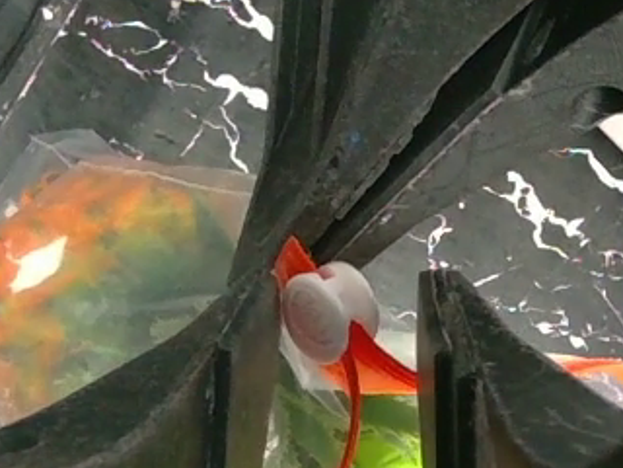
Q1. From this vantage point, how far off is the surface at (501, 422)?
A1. The distance between the lens and the surface at (501, 422) is 77 millimetres.

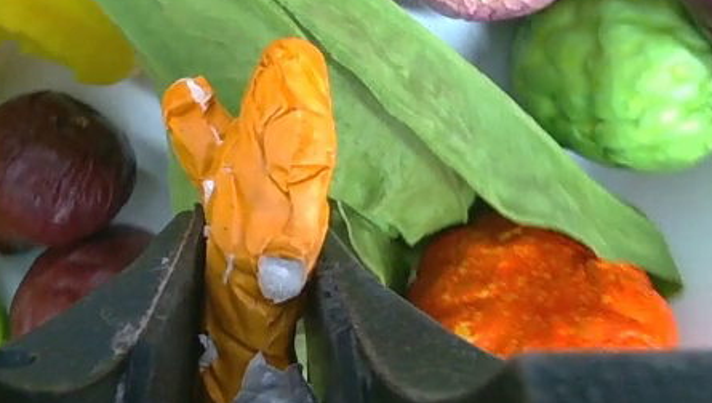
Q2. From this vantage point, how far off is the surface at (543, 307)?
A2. The distance between the lens and the surface at (543, 307) is 195 millimetres.

